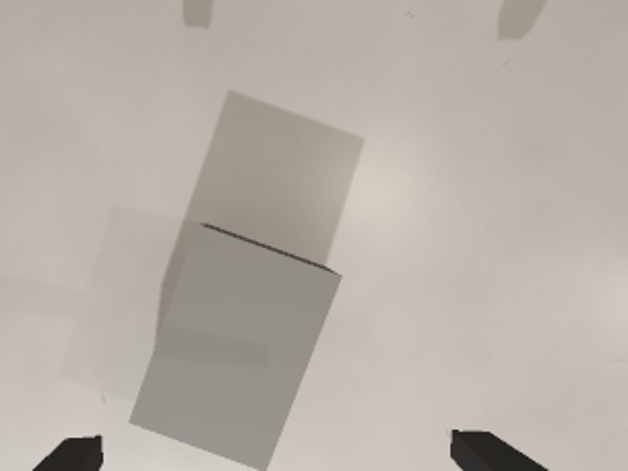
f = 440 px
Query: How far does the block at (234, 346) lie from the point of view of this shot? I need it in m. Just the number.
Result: 0.142
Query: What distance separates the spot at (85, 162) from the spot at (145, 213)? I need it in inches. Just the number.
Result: 1.2
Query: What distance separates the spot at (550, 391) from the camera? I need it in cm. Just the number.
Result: 19.4
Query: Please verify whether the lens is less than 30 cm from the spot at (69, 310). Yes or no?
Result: Yes
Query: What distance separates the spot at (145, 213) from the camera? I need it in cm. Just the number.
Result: 16.7
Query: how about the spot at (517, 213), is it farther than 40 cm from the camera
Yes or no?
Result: No
